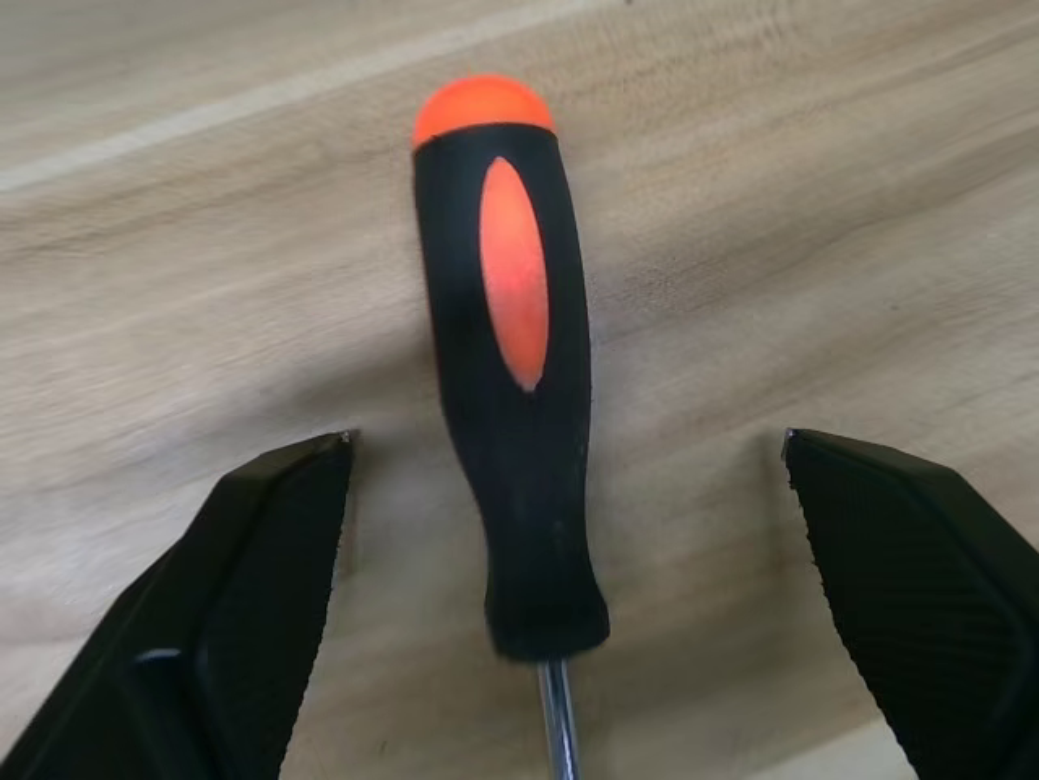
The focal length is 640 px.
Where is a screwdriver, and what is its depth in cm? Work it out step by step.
Pixel: (505, 390)
Edge pixels: (451, 437), (588, 419)
Span in pixels = sqrt((588 - 451)^2 + (437 - 419)^2) = 138 px
Actual span ≈ 2.1 cm
Depth = focal length * actual span / span in pixels = 640 * 2.1 / 138 = 9.7 cm
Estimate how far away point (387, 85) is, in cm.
11.0
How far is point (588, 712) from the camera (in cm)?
10.7
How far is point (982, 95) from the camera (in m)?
0.116
